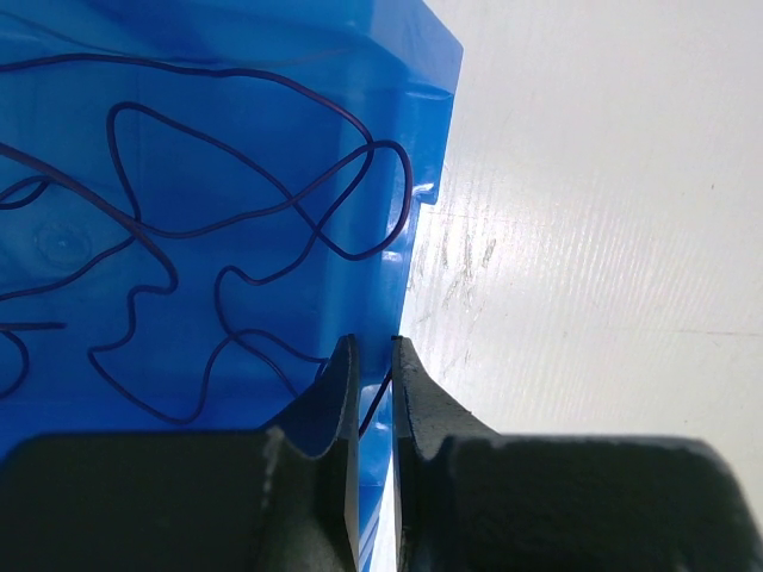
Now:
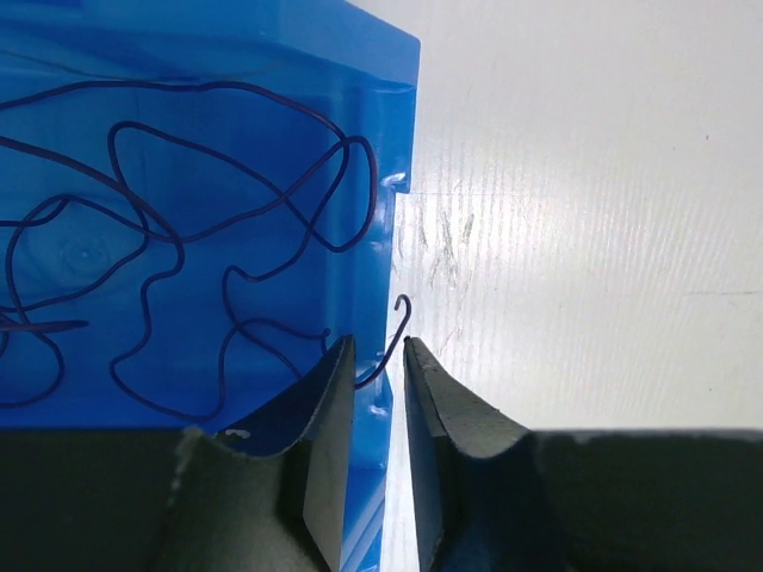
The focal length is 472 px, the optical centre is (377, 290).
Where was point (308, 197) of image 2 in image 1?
[318, 200]
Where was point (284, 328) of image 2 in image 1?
[279, 336]
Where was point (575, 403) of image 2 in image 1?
[561, 425]
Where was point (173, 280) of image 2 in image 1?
[162, 279]
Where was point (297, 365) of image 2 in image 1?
[287, 373]
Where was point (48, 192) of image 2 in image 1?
[26, 171]
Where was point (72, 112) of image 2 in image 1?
[63, 84]
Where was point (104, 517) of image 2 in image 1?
on the gripper
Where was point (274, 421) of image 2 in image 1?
on the gripper
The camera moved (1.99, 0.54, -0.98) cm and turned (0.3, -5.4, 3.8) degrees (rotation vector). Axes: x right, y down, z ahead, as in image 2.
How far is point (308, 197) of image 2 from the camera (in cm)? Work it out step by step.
In image 1: (318, 200)
Lens distortion: small
Without the rotation = (318, 200) rotated by (-0.3, 5.4, -3.8) degrees = (357, 206)
Disparity in x = 357 - 308 = 49 px
Pixels from centre = 357 - 377 = -20 px
Depth = (focal length * move right - pixels from centre * move ahead) / disparity = (472 * 1.99 - (-20) * (-0.98)) / 49 = (939.28 - 19.6) / 49 = 919.68 / 49 = 18.8 cm
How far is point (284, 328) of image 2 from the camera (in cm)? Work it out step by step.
In image 1: (279, 336)
Lens distortion: small
Without the rotation = (279, 336) rotated by (-0.3, 5.4, -3.8) degrees = (328, 343)
Disparity in x = 328 - 284 = 44 px
Pixels from centre = 328 - 377 = -49 px
Depth = (focal length * move right - pixels from centre * move ahead) / disparity = (472 * 1.99 - (-49) * (-0.98)) / 44 = (939.28 - 48.02) / 44 = 891.26 / 44 = 20.3 cm
